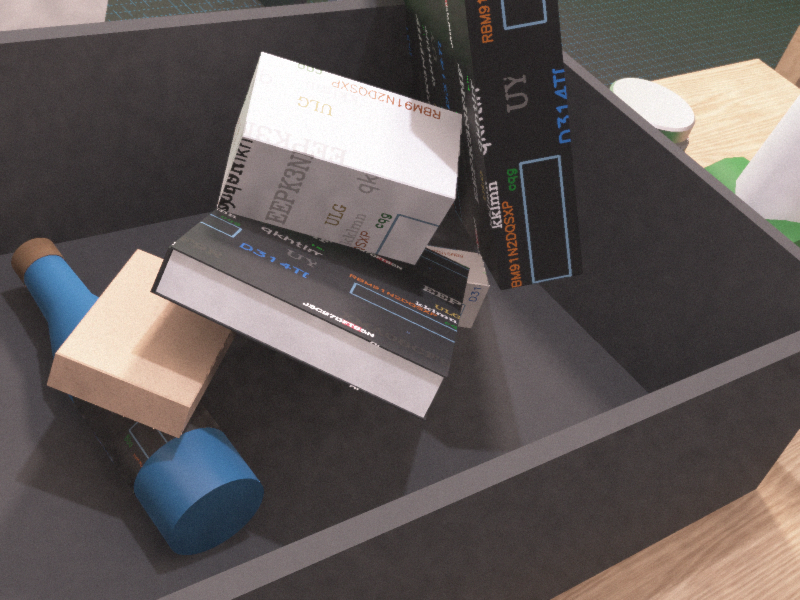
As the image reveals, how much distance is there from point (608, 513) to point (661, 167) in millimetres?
278

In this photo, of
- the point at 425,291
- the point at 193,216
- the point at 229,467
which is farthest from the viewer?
the point at 193,216

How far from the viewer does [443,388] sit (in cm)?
86.7

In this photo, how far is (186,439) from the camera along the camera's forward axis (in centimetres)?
68.3

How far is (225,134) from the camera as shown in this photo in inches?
35.13

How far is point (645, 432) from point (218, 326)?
0.252 m

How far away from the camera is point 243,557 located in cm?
70.9

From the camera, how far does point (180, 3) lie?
10.071 ft

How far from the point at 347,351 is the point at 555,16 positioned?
8.47 inches

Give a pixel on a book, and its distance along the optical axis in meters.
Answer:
(323, 303), 0.668 meters

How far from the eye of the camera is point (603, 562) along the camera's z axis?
773 millimetres

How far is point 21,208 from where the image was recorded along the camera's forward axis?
0.821m

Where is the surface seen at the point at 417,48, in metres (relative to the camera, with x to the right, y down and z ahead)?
(0.013, -0.181, 0.897)

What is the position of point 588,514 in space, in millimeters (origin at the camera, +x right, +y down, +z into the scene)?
(104, 119, 689)

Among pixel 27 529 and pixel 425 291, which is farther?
pixel 425 291

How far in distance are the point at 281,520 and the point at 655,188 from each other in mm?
358

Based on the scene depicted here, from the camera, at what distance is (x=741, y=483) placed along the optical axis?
0.852m

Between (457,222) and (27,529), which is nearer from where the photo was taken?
(27,529)
